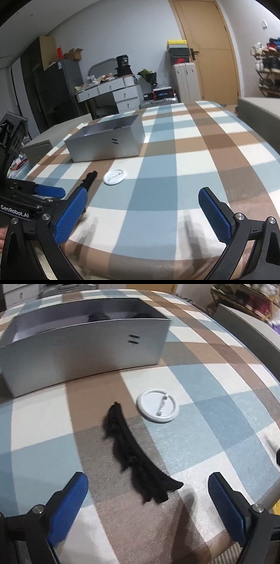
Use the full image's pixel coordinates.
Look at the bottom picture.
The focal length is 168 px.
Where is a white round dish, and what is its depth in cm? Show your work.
Location: (158, 406)
Endpoints: (136, 398), (178, 413)
Apparent span = √((178 − 136)² + (413 − 398)²) = 45 px
Physical span ≈ 4.3 cm
Distance = focal length × physical span ÷ apparent span = 168 × 4.3 ÷ 45 = 16.1 cm
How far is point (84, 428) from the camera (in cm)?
13.9
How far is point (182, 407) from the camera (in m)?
0.173
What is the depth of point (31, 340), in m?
0.102
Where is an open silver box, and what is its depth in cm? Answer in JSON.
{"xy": [82, 353], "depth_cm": 14.3}
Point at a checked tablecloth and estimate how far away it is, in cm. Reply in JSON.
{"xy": [216, 419], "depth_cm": 17.5}
